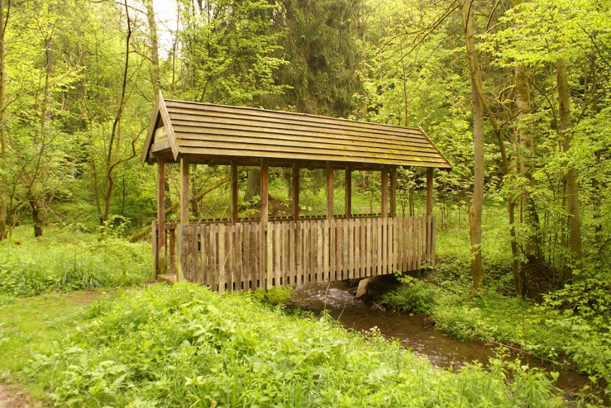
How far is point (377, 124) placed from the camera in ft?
33.7

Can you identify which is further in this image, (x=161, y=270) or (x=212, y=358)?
(x=161, y=270)

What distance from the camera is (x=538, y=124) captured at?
9.08m

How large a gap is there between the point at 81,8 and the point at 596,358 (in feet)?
52.1

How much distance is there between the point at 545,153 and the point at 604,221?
11.8 ft

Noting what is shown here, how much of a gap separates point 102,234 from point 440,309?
31.0 ft

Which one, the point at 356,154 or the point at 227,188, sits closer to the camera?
the point at 356,154

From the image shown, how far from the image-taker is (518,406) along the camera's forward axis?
12.0ft

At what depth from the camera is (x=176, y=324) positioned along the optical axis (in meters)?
3.95

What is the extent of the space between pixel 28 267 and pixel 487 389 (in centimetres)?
797

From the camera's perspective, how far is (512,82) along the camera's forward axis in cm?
1145

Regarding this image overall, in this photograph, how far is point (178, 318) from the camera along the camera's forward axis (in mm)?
4047

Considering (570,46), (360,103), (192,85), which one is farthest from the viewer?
(360,103)

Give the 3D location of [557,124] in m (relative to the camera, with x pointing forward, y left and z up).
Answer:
(9.13, -6.08, 1.91)

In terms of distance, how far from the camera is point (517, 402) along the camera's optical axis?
3721 mm

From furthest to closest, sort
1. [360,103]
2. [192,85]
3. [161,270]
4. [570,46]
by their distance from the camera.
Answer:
[360,103], [192,85], [161,270], [570,46]

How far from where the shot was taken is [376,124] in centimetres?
1020

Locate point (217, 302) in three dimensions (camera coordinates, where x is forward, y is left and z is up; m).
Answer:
(5.01, 1.16, -1.31)

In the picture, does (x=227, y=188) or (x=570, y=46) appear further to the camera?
(x=227, y=188)

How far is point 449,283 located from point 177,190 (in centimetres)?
999

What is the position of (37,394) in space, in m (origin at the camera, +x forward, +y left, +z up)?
(3.29, 2.33, -1.66)

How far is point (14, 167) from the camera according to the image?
10.3 m

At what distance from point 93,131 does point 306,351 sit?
1291 cm
